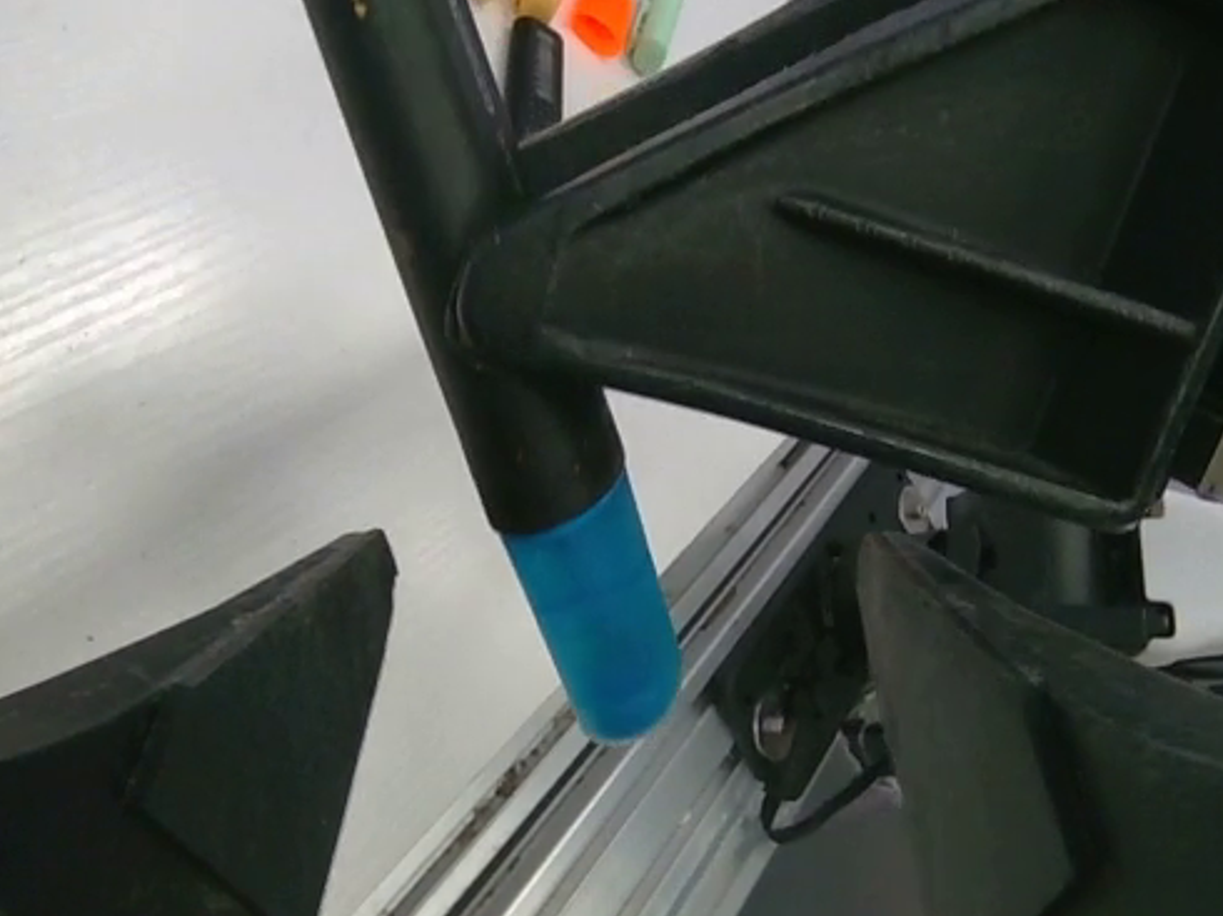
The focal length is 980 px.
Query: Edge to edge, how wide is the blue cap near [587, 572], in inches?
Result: roughly 0.6 in
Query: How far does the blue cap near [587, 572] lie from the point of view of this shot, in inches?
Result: roughly 4.4 in
